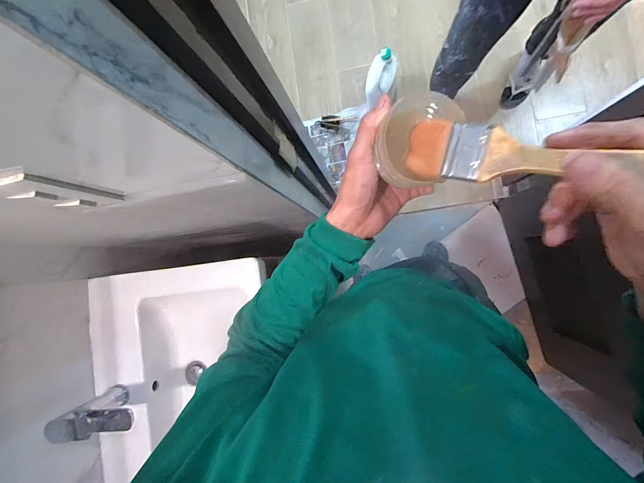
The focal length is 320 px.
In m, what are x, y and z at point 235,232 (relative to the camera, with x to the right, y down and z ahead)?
(-0.329, -0.034, 1.213)

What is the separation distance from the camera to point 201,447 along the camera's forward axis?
0.834 feet

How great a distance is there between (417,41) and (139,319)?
166.1 centimetres

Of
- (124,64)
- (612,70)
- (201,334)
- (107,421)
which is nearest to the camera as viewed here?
(124,64)

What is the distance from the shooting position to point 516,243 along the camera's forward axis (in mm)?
1336

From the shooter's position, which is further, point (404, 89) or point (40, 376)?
point (404, 89)

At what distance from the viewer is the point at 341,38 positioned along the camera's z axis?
1626 millimetres

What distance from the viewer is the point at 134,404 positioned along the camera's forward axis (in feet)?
2.357

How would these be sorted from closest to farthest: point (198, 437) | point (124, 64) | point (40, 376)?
1. point (124, 64)
2. point (198, 437)
3. point (40, 376)

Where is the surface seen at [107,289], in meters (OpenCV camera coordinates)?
(-0.512, 0.115, 0.758)

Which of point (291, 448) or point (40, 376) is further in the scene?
point (40, 376)

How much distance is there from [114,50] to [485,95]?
65.66 inches

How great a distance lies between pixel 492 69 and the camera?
1.431 metres

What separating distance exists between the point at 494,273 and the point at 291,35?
5.214ft

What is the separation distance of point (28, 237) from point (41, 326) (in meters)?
0.296

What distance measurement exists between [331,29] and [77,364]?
69.62 inches

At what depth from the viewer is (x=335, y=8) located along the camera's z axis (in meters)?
1.647

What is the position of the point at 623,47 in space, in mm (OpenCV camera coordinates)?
(1317, -847, 1386)

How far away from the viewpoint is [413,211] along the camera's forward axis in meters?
1.510

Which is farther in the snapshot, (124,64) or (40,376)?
(40,376)

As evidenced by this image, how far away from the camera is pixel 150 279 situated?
2.420 feet

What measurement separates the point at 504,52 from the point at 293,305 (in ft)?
5.257

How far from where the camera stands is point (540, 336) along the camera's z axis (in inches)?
53.67
